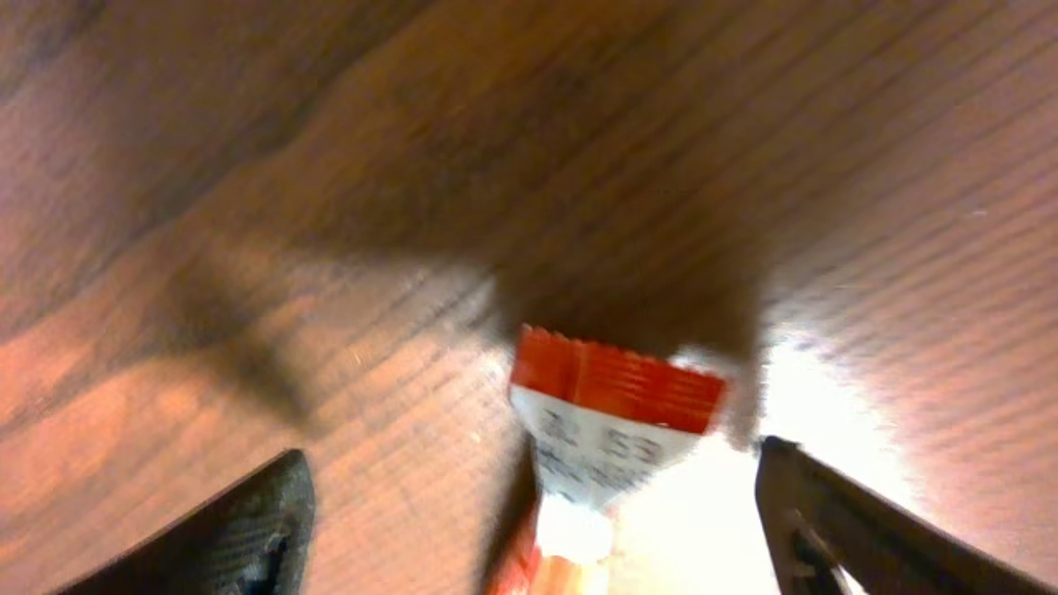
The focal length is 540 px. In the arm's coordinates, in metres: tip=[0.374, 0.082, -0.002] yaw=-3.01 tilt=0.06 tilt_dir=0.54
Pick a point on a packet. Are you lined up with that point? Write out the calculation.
Packet: pixel (615, 410)
Where the gripper would land: (526, 454)
Offset right in the image ~ 0.013 m
Offset up in the image ~ 0.025 m
Image right, in the arm's axes = (cos(yaw), sin(yaw)) = (cos(-3.01), sin(-3.01)) = (-0.991, -0.131)
Image up, in the arm's axes = (-sin(yaw), cos(yaw)) = (0.131, -0.991)
Move = offset right * image right + offset up * image up = 0.013 * (-0.991, -0.131) + 0.025 * (0.131, -0.991) = (-0.010, -0.026) m
Target = tip + move = (0.374, 0.082) + (-0.010, -0.026) = (0.364, 0.056) m
Length of the move = sqrt((-0.010)**2 + (-0.026)**2) = 0.028 m
Lined up (within 0.02 m)? 0.028 >= 0.02, so no
